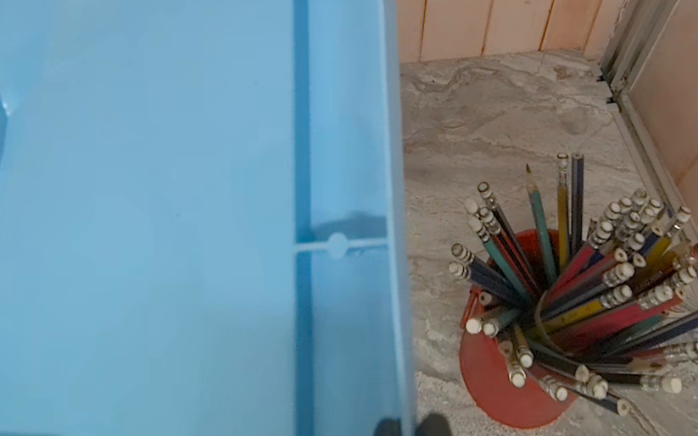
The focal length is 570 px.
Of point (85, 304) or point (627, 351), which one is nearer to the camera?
point (85, 304)

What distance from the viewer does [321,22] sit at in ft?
0.366

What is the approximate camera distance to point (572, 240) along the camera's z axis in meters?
0.359

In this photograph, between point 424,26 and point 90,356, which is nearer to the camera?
point 90,356

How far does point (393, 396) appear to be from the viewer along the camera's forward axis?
9.9cm

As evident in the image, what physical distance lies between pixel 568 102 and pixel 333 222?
52.8 cm

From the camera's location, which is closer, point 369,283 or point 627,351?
point 369,283

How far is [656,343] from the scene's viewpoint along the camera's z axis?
1.005 ft

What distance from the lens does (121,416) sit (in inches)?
4.76

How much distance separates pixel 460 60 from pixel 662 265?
0.354m

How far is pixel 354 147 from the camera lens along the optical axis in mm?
106

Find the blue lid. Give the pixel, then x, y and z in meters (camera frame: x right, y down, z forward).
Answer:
(30, 109), at (-0.074, -0.025, 0.141)

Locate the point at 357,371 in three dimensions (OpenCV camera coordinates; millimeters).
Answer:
(2, 24, 103)

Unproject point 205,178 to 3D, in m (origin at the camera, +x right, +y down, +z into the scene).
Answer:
(-0.029, -0.008, 0.119)

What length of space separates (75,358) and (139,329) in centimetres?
1.5

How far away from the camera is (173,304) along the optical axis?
0.120m

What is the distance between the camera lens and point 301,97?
0.112 m
